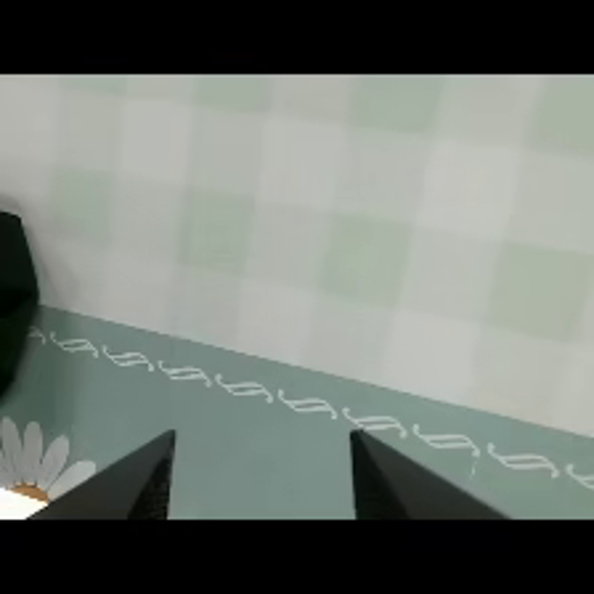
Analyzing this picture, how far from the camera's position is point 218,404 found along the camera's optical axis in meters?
0.343

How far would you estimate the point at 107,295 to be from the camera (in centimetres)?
35.5

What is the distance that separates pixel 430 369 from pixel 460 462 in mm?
49

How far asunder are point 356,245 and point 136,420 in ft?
0.541

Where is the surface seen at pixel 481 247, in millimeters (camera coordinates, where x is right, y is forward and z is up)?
(106, 288, 39)

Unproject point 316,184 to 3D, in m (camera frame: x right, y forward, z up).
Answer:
(0.030, 0.307, 0.074)

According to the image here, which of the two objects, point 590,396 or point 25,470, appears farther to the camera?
point 25,470

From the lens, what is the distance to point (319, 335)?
31.9 cm

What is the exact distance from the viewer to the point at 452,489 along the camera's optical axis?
5.85 inches

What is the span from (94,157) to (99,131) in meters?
0.015

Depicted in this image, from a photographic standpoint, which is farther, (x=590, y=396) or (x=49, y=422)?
(x=49, y=422)

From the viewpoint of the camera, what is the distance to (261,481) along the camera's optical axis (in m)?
0.342

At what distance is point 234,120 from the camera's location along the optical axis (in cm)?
31.4

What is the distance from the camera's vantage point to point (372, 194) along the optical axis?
29.9 cm

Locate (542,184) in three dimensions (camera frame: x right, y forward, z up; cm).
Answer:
(12.9, 27.6, 6.6)

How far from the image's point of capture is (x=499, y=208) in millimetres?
283

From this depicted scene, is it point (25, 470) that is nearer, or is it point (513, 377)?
point (513, 377)

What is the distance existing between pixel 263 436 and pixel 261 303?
74 mm

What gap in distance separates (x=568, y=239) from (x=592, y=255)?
0.041 ft

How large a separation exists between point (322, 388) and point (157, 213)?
0.432ft

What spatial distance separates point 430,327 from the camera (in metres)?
0.301
